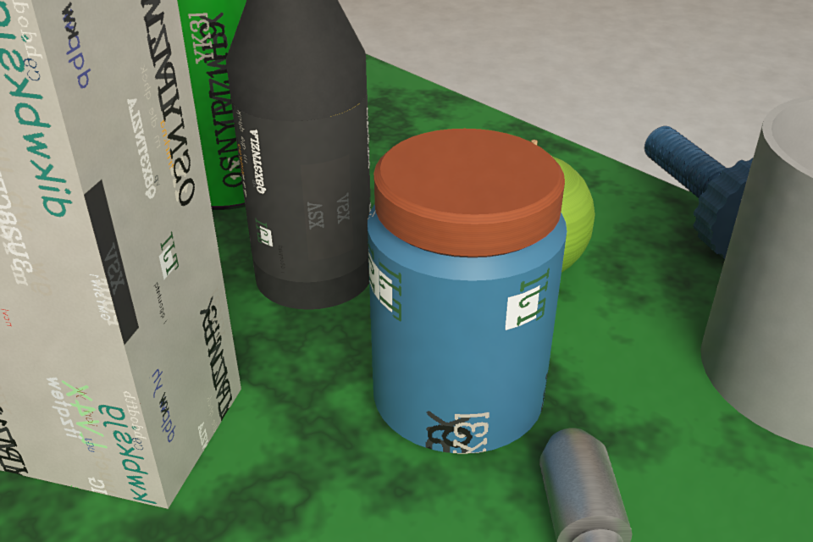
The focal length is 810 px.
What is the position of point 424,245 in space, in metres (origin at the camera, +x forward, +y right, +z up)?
(0.240, 0.005, 0.008)

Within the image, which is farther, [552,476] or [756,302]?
[756,302]

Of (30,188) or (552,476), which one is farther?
(552,476)

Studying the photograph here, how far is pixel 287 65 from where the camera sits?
296mm

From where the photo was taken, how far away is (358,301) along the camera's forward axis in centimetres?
36.3

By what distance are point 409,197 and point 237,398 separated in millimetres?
122

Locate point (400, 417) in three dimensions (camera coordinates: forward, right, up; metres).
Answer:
(0.285, -0.002, -0.052)

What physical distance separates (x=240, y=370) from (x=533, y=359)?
12.3 cm

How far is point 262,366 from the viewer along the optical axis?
1.078 ft

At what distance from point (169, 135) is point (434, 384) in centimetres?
11.4

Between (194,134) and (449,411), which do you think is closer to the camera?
(194,134)

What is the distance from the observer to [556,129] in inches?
86.96

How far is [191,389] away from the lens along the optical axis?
0.28 meters

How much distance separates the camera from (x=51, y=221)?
208 millimetres

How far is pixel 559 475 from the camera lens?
10.16 inches

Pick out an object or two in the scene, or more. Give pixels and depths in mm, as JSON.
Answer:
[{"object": "jar", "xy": [464, 286], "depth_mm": 241}]

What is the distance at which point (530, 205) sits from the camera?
0.773ft

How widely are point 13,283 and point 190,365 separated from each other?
6.5cm
